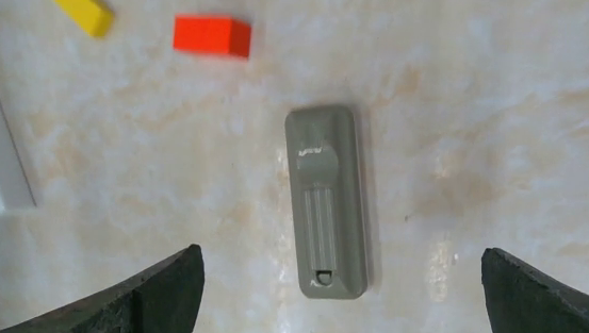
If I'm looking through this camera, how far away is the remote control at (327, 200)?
31.6 centimeters
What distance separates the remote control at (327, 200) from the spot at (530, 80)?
15.1 centimeters
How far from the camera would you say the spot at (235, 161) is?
36.5 centimeters
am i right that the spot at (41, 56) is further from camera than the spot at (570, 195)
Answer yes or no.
Yes
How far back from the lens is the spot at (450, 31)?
28.8 centimeters
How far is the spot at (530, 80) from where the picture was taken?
26.6 centimeters
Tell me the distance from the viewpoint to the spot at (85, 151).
43.8 centimeters
